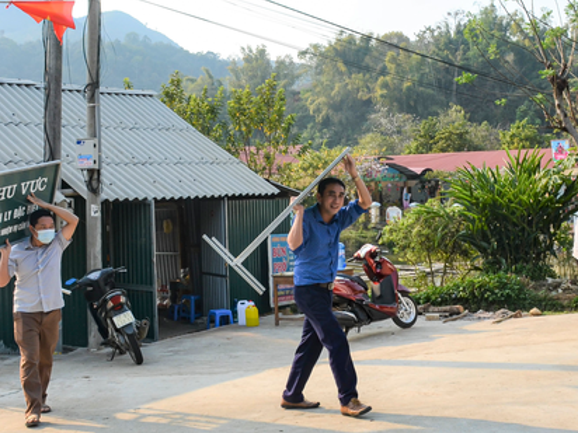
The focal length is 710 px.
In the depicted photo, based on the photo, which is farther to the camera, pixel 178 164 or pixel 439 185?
pixel 439 185

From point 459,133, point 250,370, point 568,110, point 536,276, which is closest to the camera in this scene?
point 250,370

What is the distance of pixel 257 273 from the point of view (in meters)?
11.7

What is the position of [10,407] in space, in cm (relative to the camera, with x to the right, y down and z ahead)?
(-244, 167, 621)

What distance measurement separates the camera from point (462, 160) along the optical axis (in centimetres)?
3356

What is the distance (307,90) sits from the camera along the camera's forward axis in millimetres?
78795

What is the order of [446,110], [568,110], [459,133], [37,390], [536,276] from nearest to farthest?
[37,390], [536,276], [568,110], [459,133], [446,110]

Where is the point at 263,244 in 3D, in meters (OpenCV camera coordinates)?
(-0.43, 0.46, 11.78)

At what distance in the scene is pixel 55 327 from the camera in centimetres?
573

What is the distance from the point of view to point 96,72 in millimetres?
8713

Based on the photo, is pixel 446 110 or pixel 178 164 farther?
pixel 446 110

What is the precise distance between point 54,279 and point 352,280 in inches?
175

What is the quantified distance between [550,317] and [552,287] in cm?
263

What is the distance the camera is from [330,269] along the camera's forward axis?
538cm

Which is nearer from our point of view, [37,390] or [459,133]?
[37,390]

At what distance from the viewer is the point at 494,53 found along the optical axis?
1828 cm

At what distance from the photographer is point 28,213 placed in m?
6.47

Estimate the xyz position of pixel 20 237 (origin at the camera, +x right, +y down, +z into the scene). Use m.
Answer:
(-2.43, 0.19, 6.37)

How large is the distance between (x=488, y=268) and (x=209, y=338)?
17.6 ft

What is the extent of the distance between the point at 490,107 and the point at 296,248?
57243mm

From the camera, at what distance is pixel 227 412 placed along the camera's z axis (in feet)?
18.7

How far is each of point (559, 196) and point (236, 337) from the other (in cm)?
631

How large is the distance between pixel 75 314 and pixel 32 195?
3379 mm
